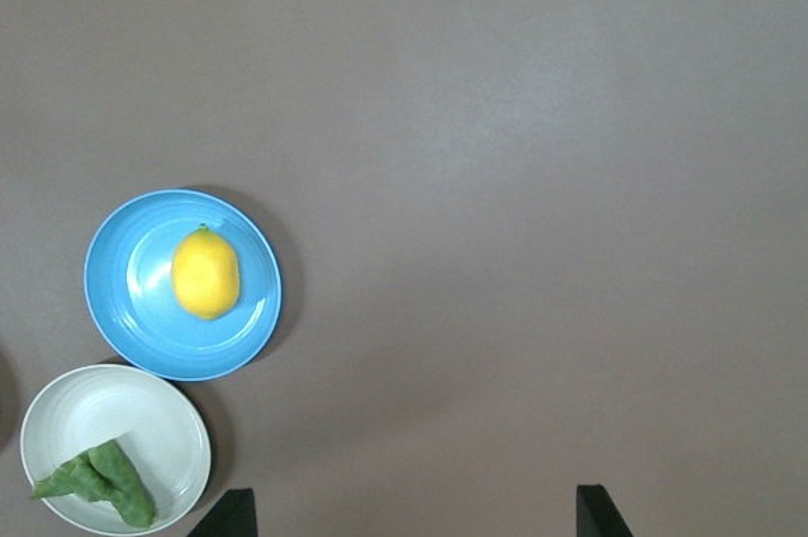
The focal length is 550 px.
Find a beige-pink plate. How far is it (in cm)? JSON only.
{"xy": [121, 413], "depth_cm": 59.3}
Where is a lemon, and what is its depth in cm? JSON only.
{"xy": [206, 273], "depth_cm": 51.3}
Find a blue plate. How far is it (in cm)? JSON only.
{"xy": [142, 326], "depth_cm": 57.1}
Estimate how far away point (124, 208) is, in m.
0.54
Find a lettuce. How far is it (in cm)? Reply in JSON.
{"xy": [100, 473], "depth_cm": 57.9}
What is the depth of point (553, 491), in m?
0.63
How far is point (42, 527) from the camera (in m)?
0.62
